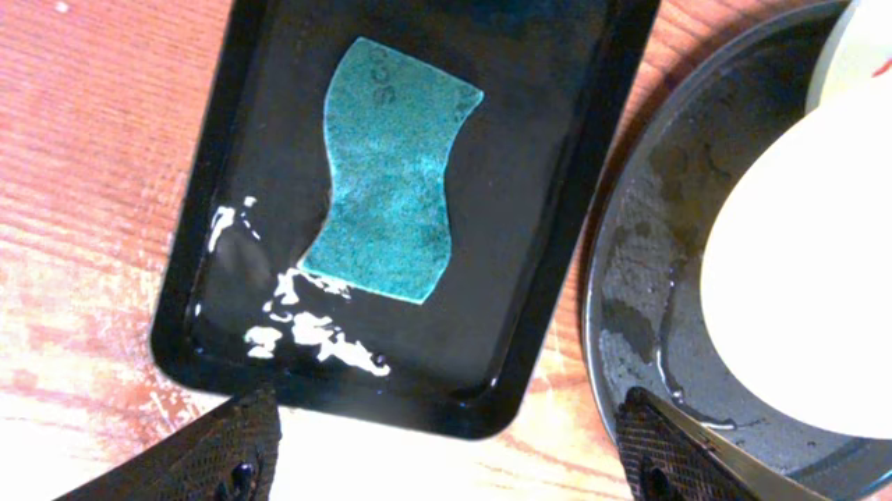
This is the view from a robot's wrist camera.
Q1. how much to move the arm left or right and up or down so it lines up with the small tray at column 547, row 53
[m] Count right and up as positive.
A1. 0.055, 0.061

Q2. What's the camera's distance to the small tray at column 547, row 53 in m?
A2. 0.251

